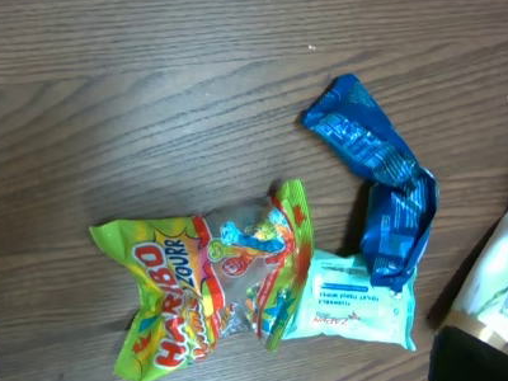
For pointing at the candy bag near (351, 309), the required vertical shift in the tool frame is down.
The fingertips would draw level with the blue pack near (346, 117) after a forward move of 24.9 cm.
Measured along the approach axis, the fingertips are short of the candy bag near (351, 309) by 19.6 cm.
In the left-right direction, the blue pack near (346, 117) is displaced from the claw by 10.9 cm right.
